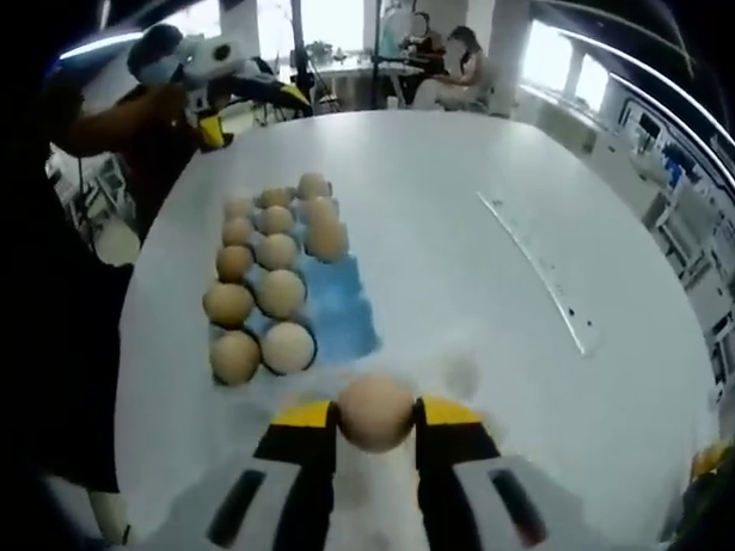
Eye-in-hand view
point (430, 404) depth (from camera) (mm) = 93
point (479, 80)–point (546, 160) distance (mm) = 1717
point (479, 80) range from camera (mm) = 1474
